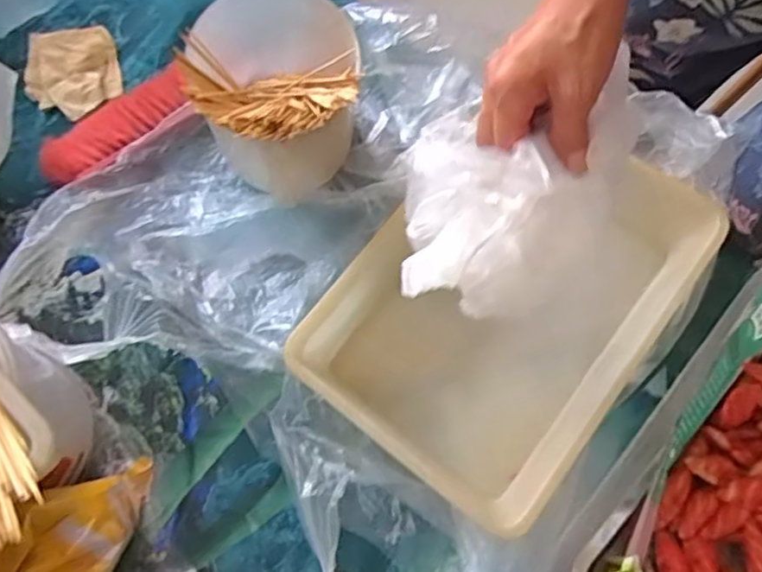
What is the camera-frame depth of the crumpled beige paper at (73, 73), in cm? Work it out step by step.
Edge pixels: (23, 73), (121, 73)
Physical size parallel to the image plane ~ 12.4 cm
Size in the image = 121 - 23 = 98 px
Focal length ~ 640 px
Distance = focal length * physical size / size in the image = 640 * 12.4 / 98 = 81.0 cm
